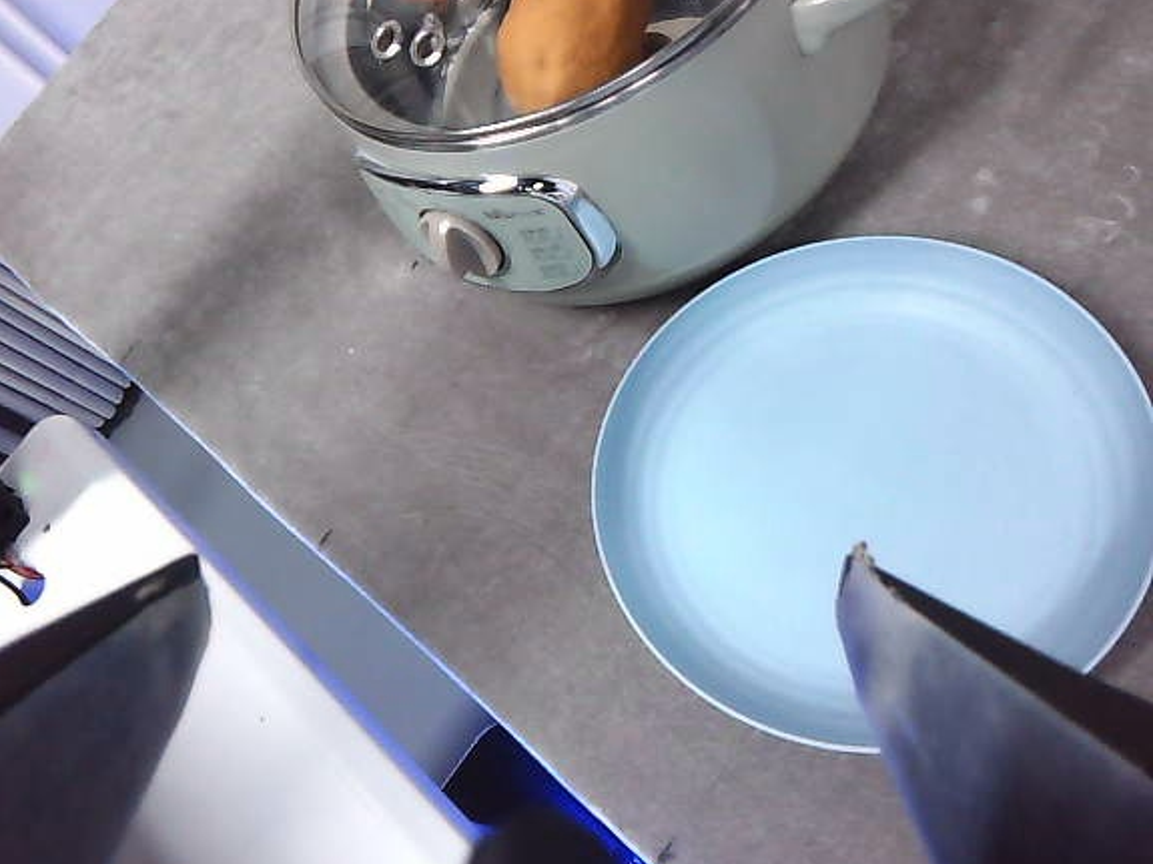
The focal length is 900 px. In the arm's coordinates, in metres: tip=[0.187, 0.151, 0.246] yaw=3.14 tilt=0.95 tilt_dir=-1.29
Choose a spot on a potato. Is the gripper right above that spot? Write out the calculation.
Potato: pixel (572, 17)
Where the gripper would land: (763, 790)
Error right in the image ~ -0.027 m
Error up in the image ~ 0.291 m
Image right, in the arm's axes = (cos(yaw), sin(yaw)) = (cos(3.14), sin(3.14)) = (-1.000, 0.002)
Image up, in the arm's axes = (-sin(yaw), cos(yaw)) = (-0.002, -1.000)
Move = error right * image right + error up * image up = -0.027 * (-1.000, 0.002) + 0.291 * (-0.002, -1.000) = (0.026, -0.291) m
New position = tip + move = (0.187, 0.151) + (0.026, -0.291) = (0.213, -0.140) m
Length of the move = sqrt(0.026**2 + (-0.291)**2) = 0.292 m
Lined up (within 0.02 m)? 0.292 >= 0.02, so no
